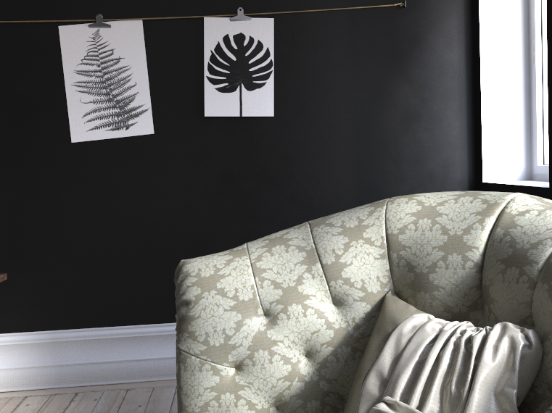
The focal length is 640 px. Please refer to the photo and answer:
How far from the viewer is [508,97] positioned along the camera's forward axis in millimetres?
3760

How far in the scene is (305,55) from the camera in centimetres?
376

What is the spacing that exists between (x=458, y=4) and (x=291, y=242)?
94.7 inches

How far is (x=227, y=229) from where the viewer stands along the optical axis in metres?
3.81

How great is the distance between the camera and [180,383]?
6.46ft

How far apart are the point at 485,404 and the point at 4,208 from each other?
3.06 meters

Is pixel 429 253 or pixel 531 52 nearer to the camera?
pixel 429 253

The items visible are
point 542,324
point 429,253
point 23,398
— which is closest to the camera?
point 542,324

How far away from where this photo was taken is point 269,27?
3.72 metres

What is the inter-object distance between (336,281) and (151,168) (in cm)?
206

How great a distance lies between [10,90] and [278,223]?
1686mm

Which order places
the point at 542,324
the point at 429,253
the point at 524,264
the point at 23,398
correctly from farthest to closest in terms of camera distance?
1. the point at 23,398
2. the point at 429,253
3. the point at 524,264
4. the point at 542,324

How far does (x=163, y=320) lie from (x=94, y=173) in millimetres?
943

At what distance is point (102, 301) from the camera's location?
12.4 feet

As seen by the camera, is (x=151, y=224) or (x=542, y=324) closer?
(x=542, y=324)

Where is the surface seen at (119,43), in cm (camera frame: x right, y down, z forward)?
(-89, -93, 370)

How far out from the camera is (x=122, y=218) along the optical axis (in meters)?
3.77

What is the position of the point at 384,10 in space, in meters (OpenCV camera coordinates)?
(0.65, -1.16, 3.77)

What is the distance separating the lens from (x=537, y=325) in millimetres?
1574

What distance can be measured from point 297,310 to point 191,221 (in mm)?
1928

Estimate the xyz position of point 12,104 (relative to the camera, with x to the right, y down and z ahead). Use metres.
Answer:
(-1.48, -0.57, 3.69)

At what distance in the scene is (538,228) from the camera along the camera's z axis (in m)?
1.70

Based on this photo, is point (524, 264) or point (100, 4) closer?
point (524, 264)
